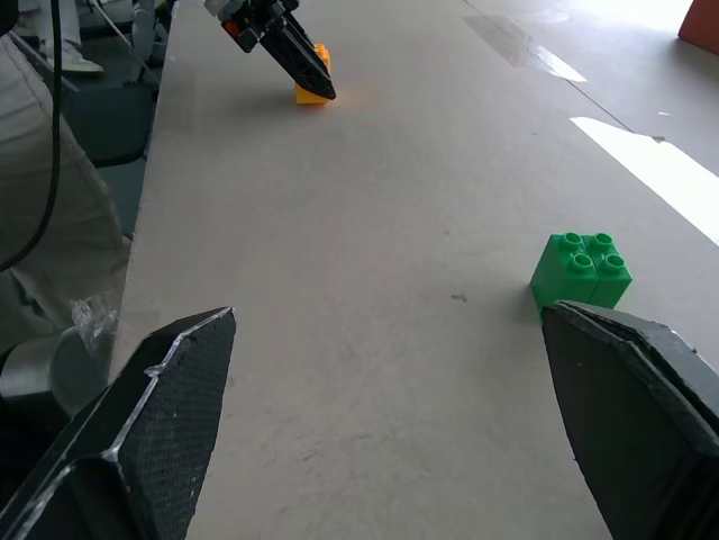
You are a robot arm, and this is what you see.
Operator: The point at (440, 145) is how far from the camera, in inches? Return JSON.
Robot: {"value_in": 13.4}
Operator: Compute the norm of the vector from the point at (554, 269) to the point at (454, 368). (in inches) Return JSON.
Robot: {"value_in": 2.7}
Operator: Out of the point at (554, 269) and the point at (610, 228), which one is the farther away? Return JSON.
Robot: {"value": "point at (610, 228)"}
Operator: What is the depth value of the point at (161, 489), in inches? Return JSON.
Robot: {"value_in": 2.5}
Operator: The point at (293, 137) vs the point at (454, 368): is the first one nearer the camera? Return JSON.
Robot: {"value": false}
